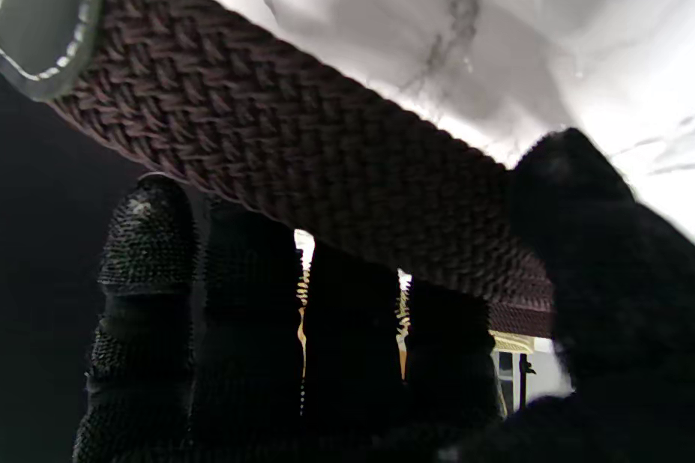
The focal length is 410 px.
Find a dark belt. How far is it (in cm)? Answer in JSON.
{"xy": [183, 87], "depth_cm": 7.5}
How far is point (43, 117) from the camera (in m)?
0.17
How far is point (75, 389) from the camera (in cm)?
15.5
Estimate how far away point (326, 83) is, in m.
0.08
